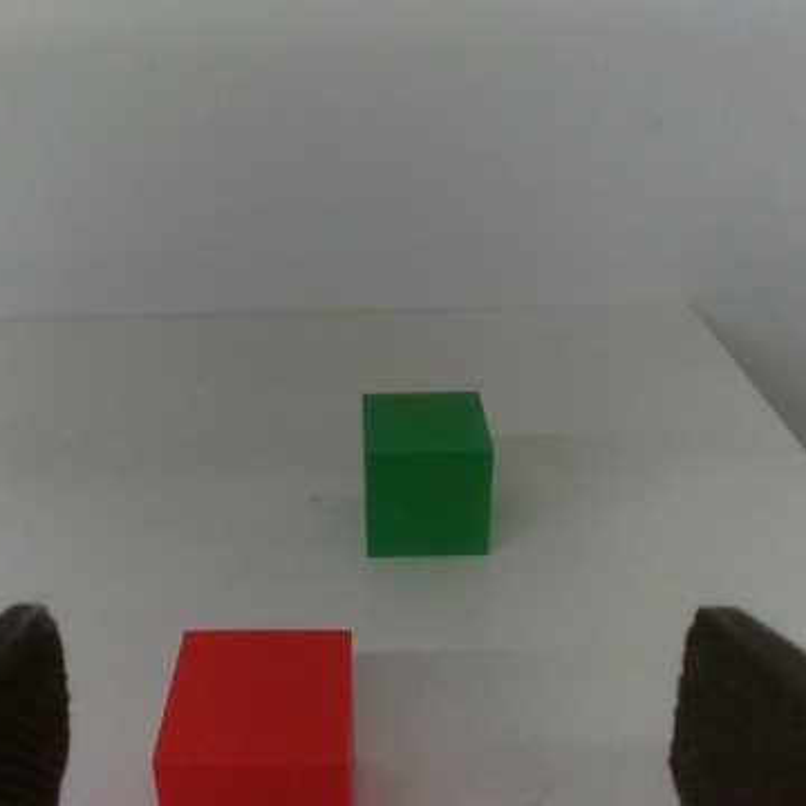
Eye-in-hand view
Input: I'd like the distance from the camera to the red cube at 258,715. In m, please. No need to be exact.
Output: I'd estimate 0.27 m.
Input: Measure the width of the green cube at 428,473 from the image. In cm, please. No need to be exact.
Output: About 5 cm across.
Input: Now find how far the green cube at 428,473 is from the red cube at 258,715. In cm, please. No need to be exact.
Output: It comes to 15 cm.
